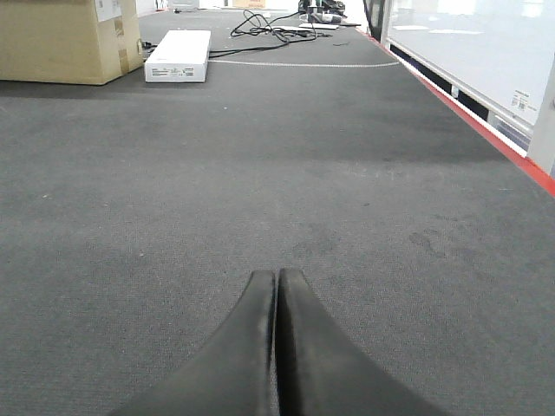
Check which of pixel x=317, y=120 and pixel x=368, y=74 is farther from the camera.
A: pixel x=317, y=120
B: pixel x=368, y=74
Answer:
B
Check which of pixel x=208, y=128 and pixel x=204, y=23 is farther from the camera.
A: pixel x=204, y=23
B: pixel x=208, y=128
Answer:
A
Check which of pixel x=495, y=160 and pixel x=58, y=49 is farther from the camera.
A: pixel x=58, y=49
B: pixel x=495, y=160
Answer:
A
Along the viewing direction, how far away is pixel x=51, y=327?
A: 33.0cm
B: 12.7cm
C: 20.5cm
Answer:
A
